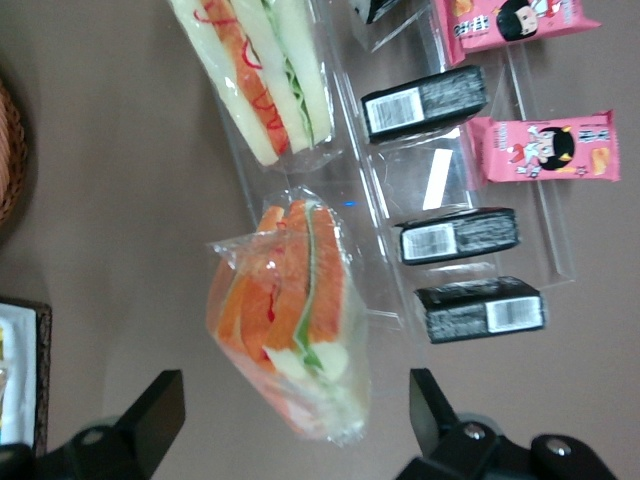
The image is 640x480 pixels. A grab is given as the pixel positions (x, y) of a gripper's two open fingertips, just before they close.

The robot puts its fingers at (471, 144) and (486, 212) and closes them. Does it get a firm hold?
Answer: No

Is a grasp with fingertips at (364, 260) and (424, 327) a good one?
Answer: No

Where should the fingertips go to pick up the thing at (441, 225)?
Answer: [[439, 197], [451, 267]]

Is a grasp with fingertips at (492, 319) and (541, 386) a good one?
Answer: No

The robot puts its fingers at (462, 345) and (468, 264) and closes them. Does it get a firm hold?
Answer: Yes

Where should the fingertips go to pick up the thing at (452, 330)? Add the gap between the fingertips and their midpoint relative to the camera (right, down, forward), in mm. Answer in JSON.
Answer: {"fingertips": [[472, 264], [472, 343]], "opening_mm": 58, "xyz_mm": [105, 46, 272]}

